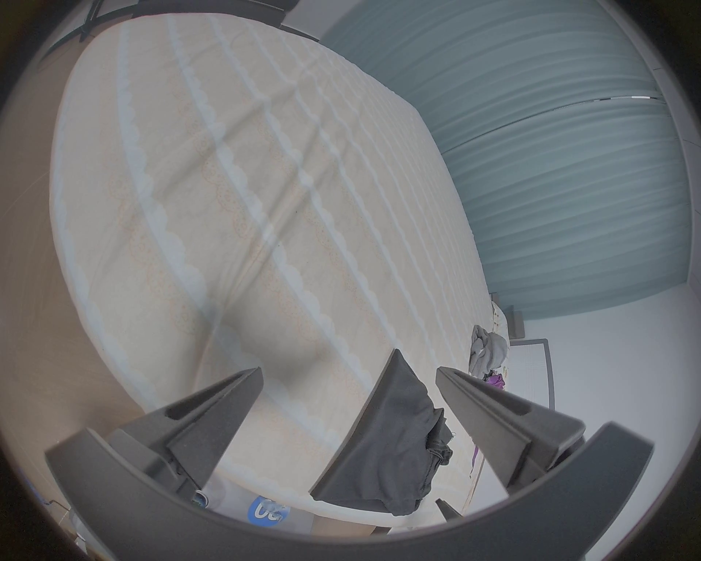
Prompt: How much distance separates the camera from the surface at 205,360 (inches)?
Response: 4.1in

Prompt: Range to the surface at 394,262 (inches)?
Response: 11.7in

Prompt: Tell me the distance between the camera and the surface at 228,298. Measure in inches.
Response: 4.9in

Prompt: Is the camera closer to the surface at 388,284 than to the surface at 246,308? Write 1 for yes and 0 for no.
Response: 0

